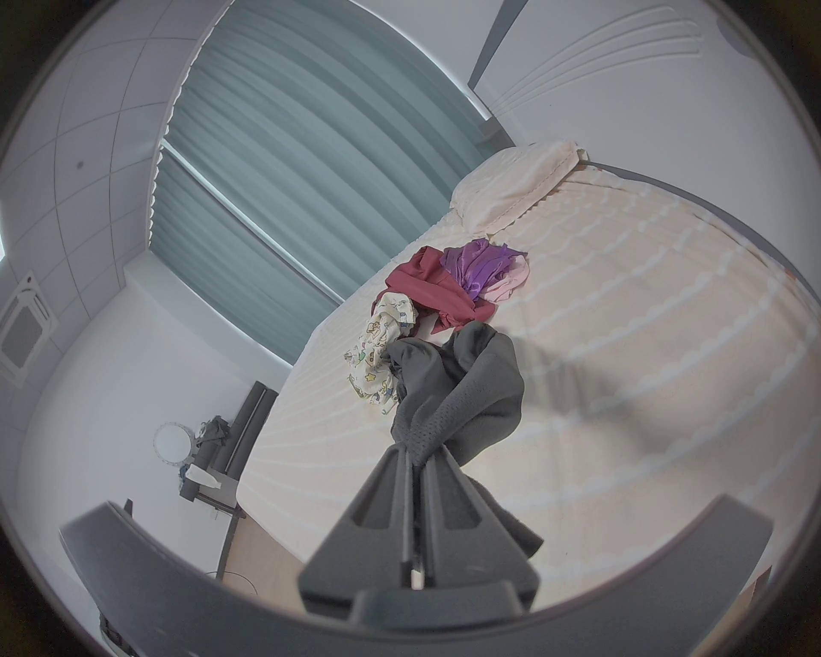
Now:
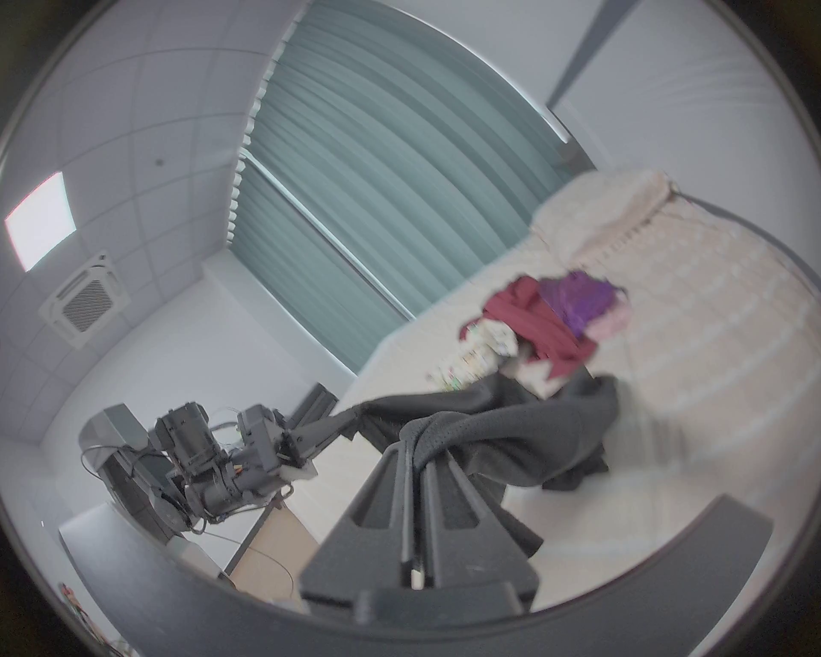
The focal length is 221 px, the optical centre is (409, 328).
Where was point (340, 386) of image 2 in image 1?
[278, 380]
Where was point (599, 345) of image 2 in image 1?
[495, 307]
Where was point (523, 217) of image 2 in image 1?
[445, 195]
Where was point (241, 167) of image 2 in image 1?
[160, 159]
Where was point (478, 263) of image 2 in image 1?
[403, 243]
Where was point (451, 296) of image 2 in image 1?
[375, 276]
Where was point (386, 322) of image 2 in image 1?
[317, 310]
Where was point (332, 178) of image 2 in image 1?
[252, 164]
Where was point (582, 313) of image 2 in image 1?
[480, 278]
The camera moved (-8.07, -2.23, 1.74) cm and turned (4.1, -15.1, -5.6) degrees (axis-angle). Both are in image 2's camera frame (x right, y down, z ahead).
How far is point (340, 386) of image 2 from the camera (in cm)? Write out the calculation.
Match in image 1: (278, 380)
Lens distortion: too large to triangulate
Depth by eye ≈ 303.3 cm
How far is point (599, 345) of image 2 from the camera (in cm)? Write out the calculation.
Match in image 1: (495, 307)
Lens distortion: too large to triangulate
Depth by eye ≈ 33.2 cm
